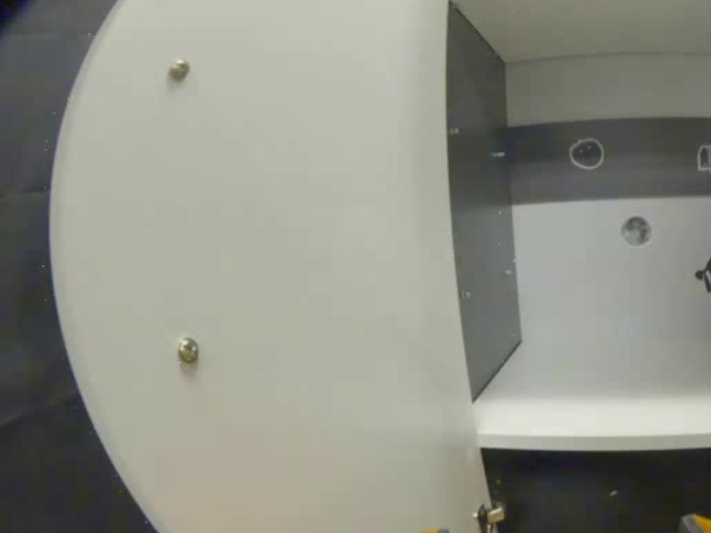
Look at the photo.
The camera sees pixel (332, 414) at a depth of 7.7 inches.
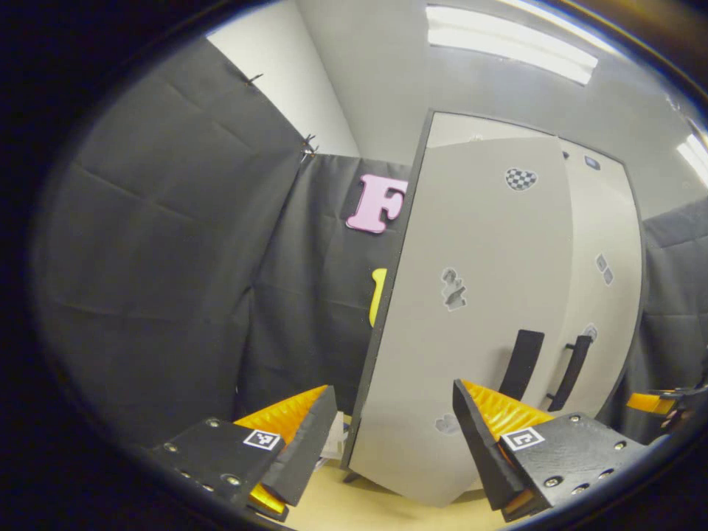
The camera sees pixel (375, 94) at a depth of 56.6 inches.
